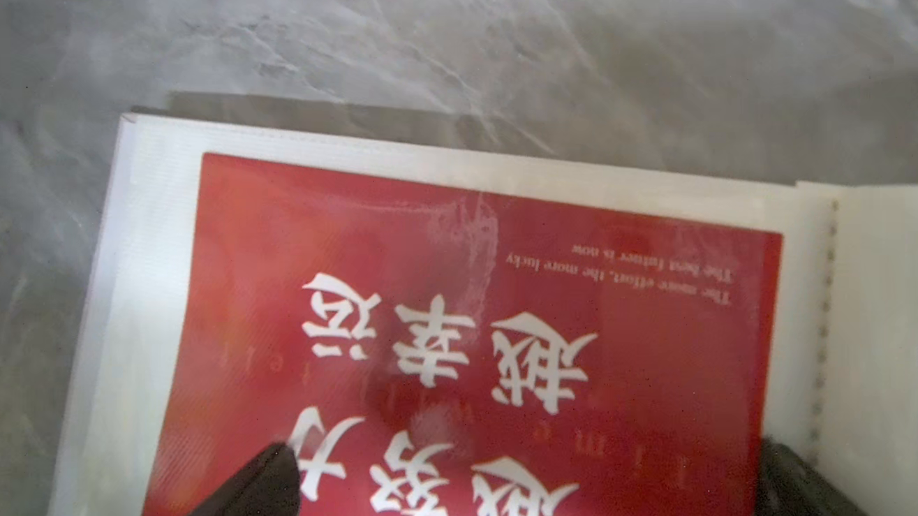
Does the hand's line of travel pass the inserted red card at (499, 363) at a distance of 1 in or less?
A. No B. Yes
B
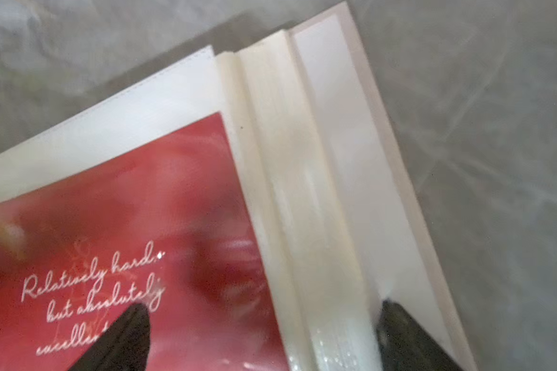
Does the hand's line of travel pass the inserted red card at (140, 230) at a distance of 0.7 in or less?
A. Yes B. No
B
